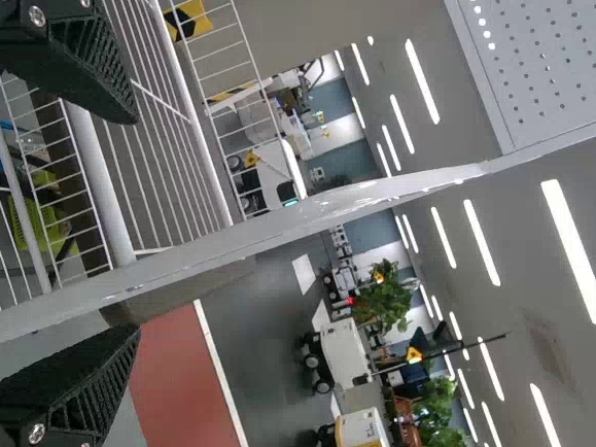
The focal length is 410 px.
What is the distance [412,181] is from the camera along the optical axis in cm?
30.5

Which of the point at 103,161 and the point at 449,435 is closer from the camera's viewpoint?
the point at 103,161

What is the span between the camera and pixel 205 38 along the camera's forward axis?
68.45 inches

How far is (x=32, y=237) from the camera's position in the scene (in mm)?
550

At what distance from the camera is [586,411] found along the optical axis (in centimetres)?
428.2

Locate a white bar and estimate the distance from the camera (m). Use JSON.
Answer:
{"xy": [274, 228], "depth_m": 0.243}

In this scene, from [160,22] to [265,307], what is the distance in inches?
148.76

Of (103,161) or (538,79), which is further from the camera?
(538,79)

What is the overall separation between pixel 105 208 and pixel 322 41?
2117 mm

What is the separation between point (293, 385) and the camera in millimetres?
4096

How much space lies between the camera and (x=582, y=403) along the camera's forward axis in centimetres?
429.4

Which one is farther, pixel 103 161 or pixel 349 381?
pixel 349 381

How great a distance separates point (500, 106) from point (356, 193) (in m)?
0.32

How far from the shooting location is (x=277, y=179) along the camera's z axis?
13.361ft

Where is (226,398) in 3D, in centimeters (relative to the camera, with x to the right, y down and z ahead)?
(-45.2, 111.5, 258.0)

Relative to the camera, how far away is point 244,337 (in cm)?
329.4

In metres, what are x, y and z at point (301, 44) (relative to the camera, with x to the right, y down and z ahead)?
(0.016, -0.924, 2.083)

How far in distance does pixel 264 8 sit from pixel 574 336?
13.483ft
